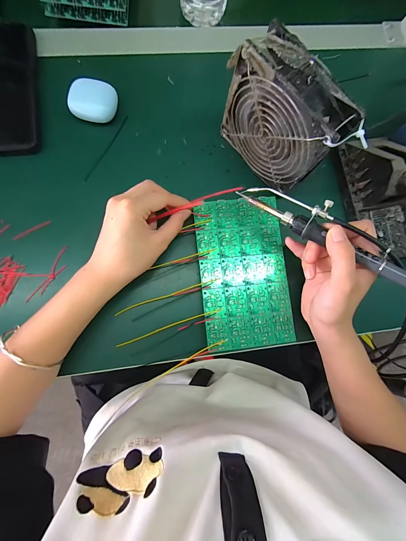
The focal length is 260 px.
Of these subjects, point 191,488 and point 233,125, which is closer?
point 191,488

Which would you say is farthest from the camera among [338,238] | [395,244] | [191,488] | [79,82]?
[395,244]

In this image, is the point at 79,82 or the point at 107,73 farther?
the point at 107,73

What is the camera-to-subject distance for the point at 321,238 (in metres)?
0.25

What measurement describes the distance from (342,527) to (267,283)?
205mm

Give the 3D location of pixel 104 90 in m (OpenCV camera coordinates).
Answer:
(-0.118, -0.216, 0.307)

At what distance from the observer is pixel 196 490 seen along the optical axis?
19.2 cm

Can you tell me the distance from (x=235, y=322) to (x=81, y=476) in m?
0.20

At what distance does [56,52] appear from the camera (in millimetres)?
330

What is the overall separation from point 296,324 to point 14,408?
0.30m

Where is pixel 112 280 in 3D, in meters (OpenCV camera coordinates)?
(-0.088, 0.010, 0.248)

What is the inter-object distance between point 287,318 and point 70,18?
0.47 m

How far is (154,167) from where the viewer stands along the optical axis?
32.5cm

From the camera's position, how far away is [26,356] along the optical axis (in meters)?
0.23

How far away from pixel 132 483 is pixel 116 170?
319 mm

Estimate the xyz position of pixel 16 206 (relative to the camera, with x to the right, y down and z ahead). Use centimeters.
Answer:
(-21.9, -7.5, 30.0)

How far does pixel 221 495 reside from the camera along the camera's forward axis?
18.3 centimetres

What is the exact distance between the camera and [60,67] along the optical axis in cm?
32.6

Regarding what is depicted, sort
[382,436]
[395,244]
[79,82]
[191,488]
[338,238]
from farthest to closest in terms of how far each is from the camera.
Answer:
[395,244] > [79,82] > [382,436] > [338,238] > [191,488]

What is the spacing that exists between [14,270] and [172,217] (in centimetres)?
19.3

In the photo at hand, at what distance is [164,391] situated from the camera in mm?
355

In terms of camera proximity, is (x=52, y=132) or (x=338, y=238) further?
(x=52, y=132)

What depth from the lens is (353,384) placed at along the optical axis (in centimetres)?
27.8
